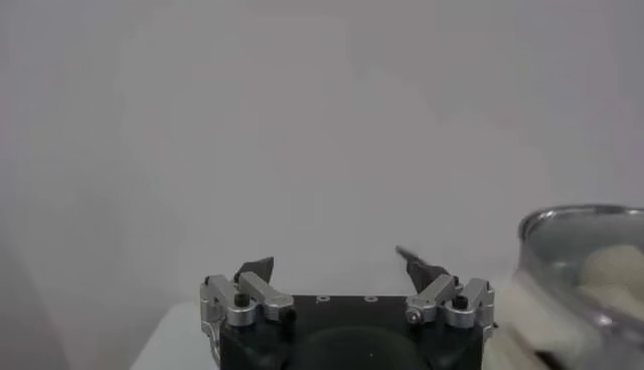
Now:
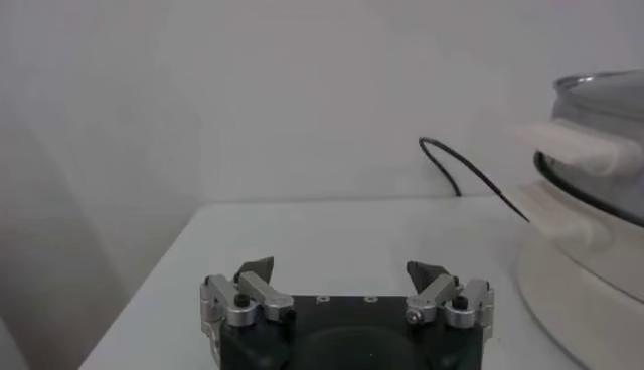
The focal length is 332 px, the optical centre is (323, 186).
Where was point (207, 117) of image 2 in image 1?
[193, 207]
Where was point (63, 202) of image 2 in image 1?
[33, 288]
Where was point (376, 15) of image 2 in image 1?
[362, 119]
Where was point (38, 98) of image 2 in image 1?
[20, 185]
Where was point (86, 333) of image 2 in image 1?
out of view
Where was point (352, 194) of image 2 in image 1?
[337, 284]
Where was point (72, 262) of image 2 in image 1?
[34, 352]
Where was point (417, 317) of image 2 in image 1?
on the gripper
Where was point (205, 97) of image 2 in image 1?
[192, 188]
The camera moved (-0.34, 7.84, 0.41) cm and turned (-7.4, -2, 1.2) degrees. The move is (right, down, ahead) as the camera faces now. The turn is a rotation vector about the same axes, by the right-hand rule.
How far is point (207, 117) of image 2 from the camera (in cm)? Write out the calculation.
Same point in image 1: (193, 207)
Lens distortion: small
Corrected for the turn = (193, 207) rotated by (7.4, 2, -1.2) degrees = (206, 167)
Parallax in y = 167 − 117 = 50 px
Pixels from centre = 167 − 186 = -19 px
Depth = (focal length × move down − pixels from centre × move ahead) / parallax = (332 × 7.84 − (-19) × 0.41) / 50 = (2602.88 − (-7.79)) / 50 = 2610.67 / 50 = 52.2 cm
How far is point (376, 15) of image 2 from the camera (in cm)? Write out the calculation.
Same point in image 1: (362, 119)
Lens distortion: small
Corrected for the turn = (362, 119) rotated by (7.4, 2, -1.2) degrees = (373, 72)
Parallax in y = 72 − 15 = 57 px
Pixels from centre = 72 − 186 = -114 px
Depth = (focal length × move down − pixels from centre × move ahead) / parallax = (332 × 7.84 − (-114) × 0.41) / 57 = (2602.88 − (-46.74)) / 57 = 2649.62 / 57 = 46.5 cm
